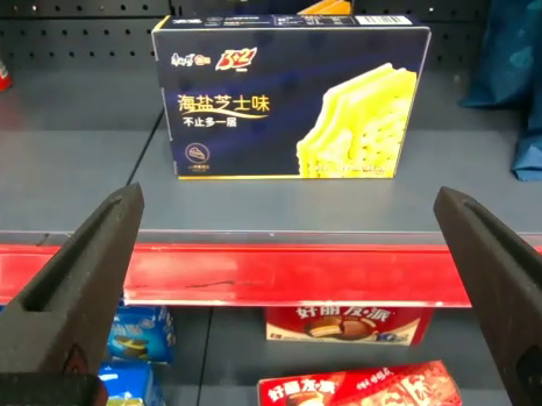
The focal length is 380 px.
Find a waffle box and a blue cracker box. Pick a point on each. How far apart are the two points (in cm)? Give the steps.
Waffle box: at (287, 86), depth ≈ 30.6 cm
Blue cracker box: at (128, 378), depth ≈ 58.2 cm
Offset across the image ≈ 42.7 cm
Depth offset = 58.2 - 30.6 = 27.6 cm
Distance = sqrt(offset across the image^2 + depth offset^2) = sqrt(42.7^2 + 27.6^2) = 50.8 cm
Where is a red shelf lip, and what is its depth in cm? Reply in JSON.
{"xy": [255, 275], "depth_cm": 30.0}
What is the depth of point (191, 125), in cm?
32.4
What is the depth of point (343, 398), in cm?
57.5
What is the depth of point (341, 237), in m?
0.293
